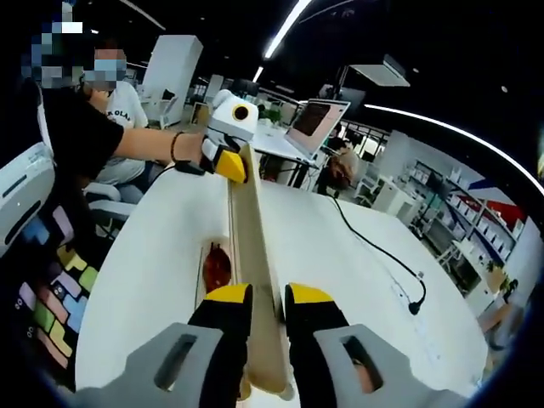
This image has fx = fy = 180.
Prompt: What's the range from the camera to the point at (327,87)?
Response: It's roughly 158.9 cm from the lens.

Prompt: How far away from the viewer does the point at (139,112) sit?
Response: 52.4 cm or so.

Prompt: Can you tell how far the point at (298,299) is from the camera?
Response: The point at (298,299) sits about 8.6 cm away.

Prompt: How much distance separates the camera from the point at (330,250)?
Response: Roughly 39.4 cm.

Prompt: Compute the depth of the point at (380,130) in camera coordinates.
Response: About 452.2 cm from the camera.

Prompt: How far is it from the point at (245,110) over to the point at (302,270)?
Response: Somewhere around 29.2 cm.

